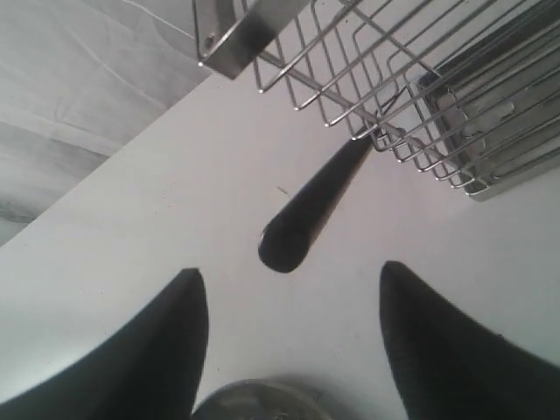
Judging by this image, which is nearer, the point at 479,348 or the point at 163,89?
the point at 479,348

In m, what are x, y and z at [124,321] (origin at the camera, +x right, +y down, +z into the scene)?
(-0.193, 0.163, 0.544)

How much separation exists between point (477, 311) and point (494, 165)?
9.4 centimetres

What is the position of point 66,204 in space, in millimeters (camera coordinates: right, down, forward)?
(-389, 23, 795)

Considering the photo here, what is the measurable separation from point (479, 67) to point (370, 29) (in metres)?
0.125

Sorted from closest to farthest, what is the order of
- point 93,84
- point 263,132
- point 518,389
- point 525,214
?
point 518,389
point 525,214
point 263,132
point 93,84

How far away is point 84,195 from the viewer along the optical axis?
750 mm

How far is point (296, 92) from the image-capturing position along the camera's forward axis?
1.464 ft

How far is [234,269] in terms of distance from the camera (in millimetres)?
432

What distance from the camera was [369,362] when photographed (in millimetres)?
304

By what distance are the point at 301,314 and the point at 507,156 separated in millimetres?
195

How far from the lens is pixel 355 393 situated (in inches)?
12.00

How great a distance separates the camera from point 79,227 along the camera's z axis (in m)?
0.724

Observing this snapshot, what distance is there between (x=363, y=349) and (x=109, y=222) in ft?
1.545

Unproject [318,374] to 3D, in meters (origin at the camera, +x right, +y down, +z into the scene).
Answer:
(0.030, 0.139, 0.330)

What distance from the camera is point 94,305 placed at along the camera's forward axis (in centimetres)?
60.7

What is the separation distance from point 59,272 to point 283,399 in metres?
0.539

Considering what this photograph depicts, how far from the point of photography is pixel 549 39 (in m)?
0.285

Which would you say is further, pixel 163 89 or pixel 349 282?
pixel 163 89

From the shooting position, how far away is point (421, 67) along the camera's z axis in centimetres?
34.3

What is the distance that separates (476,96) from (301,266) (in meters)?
0.190

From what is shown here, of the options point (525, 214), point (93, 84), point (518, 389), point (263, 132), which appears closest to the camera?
point (518, 389)

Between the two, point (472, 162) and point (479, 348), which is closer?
point (479, 348)
